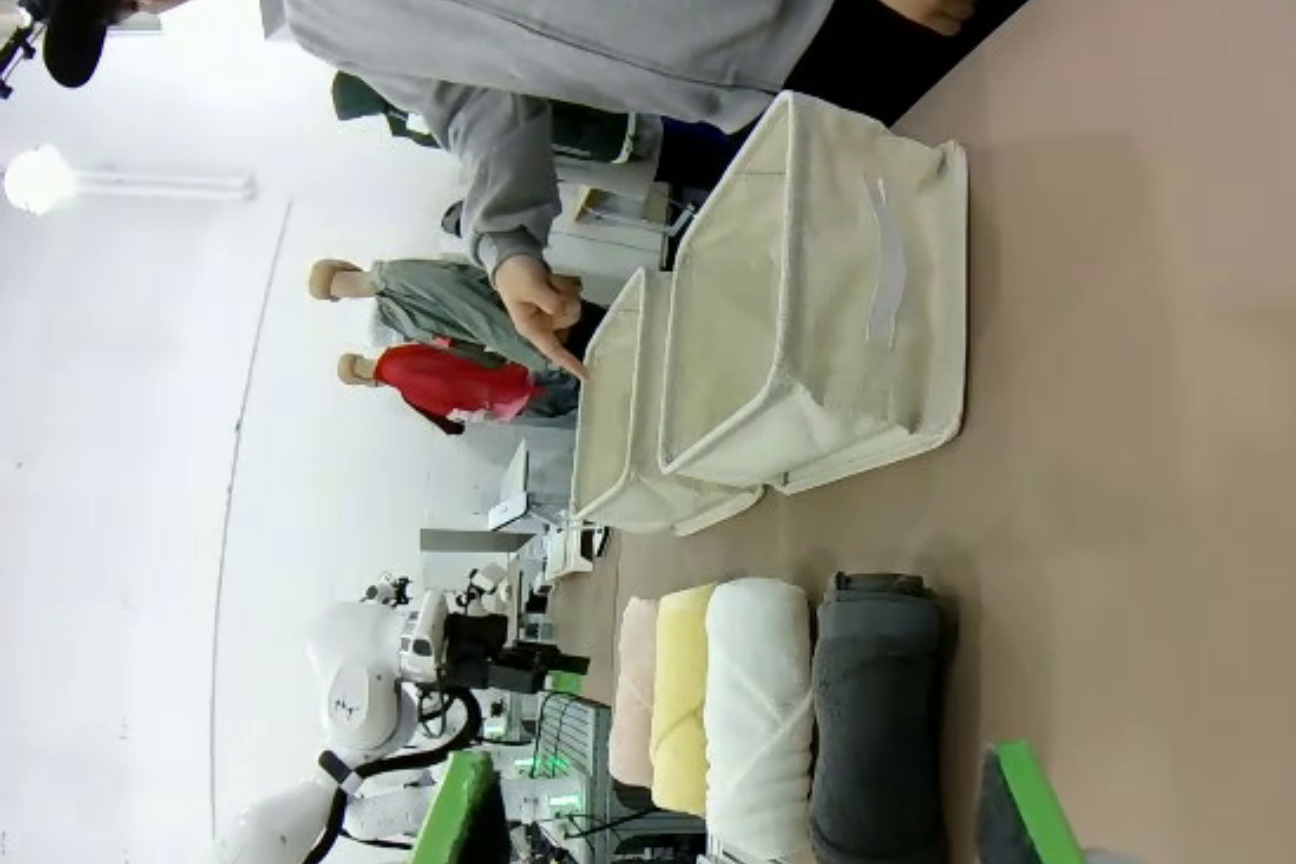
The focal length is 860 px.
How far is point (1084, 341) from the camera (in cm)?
42.9
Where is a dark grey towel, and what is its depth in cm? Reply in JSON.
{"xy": [879, 817], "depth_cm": 46.9}
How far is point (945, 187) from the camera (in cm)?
54.2
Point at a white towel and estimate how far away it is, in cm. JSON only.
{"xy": [758, 707], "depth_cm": 64.0}
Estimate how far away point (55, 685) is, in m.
4.028
